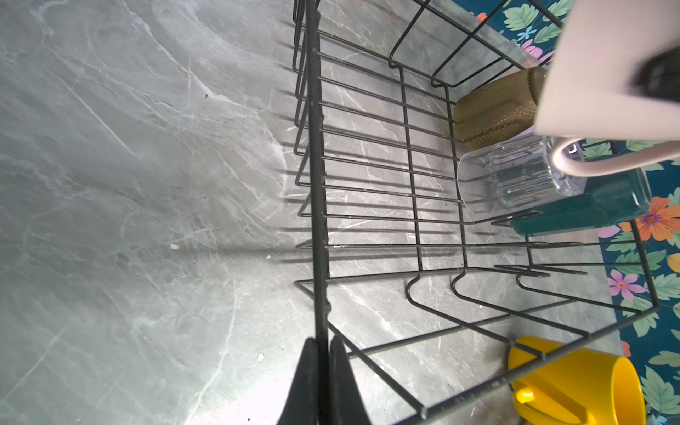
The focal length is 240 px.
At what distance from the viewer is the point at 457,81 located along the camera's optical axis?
1.227ft

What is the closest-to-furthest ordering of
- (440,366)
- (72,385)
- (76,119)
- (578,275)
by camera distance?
(72,385), (76,119), (440,366), (578,275)

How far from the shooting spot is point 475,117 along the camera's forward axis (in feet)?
0.925

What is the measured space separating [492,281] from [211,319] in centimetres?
35.6

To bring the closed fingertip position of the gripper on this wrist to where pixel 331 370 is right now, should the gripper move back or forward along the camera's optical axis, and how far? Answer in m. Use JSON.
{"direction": "back", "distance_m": 0.021}

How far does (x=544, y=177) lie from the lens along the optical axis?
0.220 m

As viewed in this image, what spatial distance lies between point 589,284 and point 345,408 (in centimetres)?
65.9

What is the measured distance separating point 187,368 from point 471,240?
0.345 metres

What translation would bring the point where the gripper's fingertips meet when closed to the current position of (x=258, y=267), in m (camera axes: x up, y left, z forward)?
(0.010, 0.056, 0.105)

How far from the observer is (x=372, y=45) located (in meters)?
0.303

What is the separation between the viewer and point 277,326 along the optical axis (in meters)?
0.198

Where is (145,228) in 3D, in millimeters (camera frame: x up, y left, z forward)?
(-9, 129, 170)

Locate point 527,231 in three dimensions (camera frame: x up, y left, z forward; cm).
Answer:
(-2.1, -26.9, 31.6)

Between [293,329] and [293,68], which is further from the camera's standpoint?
[293,68]

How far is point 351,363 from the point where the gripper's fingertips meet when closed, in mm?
153

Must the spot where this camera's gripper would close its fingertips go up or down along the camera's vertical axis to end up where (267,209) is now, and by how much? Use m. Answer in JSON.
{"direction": "up", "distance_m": 0.056}

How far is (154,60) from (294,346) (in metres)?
0.248

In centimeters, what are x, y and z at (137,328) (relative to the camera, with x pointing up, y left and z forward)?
(-7.1, 12.6, 15.9)

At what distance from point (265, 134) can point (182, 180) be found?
0.080 metres

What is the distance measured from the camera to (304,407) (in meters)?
0.061

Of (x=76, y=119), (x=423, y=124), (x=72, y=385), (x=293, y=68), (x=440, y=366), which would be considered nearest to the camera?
(x=72, y=385)

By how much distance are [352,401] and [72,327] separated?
184 mm

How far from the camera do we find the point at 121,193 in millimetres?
167

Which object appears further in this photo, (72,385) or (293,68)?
(293,68)

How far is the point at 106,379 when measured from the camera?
148mm

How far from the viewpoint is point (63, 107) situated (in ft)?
0.527

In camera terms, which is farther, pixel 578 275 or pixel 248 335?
pixel 578 275
